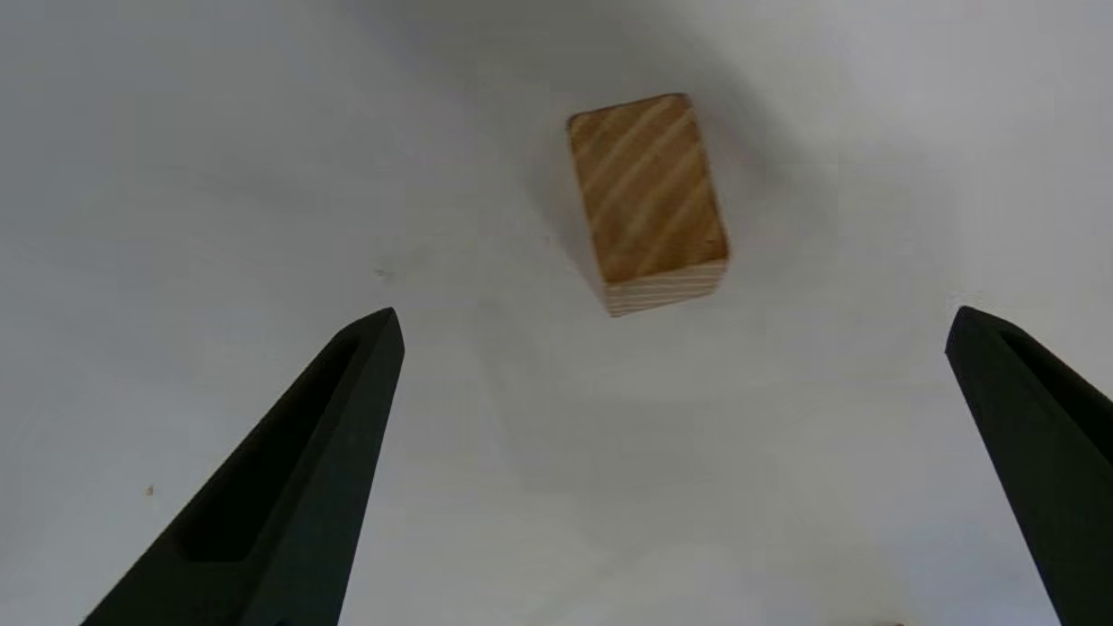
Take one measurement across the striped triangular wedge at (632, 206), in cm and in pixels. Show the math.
Actual span ≈ 2.5 cm
Endpoints: (585, 218), (714, 187)
Apparent span = √((714 − 585)² + (218 − 187)²) = 133 px
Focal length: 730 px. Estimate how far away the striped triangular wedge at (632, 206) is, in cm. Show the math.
Distance from the camera = focal length × actual span ÷ apparent span = 730 × 2.5 ÷ 133 = 13.7 cm
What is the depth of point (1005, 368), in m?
0.11
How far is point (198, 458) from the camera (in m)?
0.18
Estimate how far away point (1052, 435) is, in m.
0.10
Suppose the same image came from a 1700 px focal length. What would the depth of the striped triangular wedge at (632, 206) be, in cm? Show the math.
Distance from the camera = focal length × actual span ÷ apparent span = 1700 × 2.5 ÷ 133 = 32.0 cm
